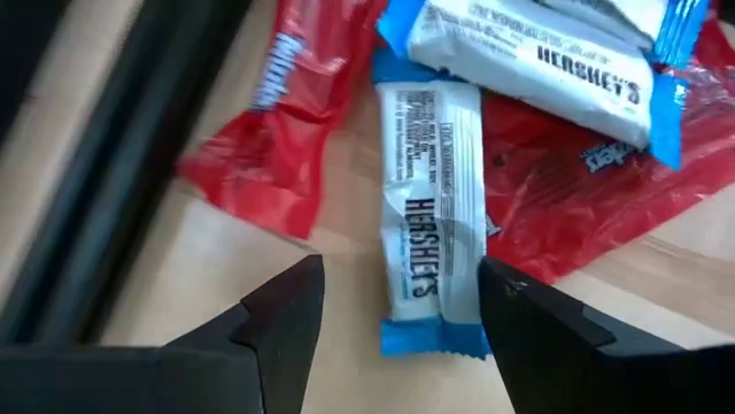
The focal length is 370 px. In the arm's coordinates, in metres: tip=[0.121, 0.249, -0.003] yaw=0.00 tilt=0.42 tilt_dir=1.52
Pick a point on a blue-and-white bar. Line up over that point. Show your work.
Blue-and-white bar: at (431, 219)
Spot straight below the gripper: (404, 274)
Gap right in the image ≈ 0.007 m
Gap up in the image ≈ 0.016 m
Image right, in the arm's axes = (cos(yaw), sin(yaw)) = (cos(0.00), sin(0.00)) = (1.000, 0.000)
Image up, in the arm's axes = (-sin(yaw), cos(yaw)) = (0.000, 1.000)
Move = gap right × image right + gap up × image up = 0.007 × (1.000, 0.000) + 0.016 × (0.000, 1.000) = (0.007, 0.016) m
Target = tip + move = (0.121, 0.249) + (0.007, 0.016) = (0.128, 0.265) m
Distance to move = √(0.007² + 0.016²) = 0.017 m
Lined up already (within 0.02 m)? 0.017 < 0.02, so yes
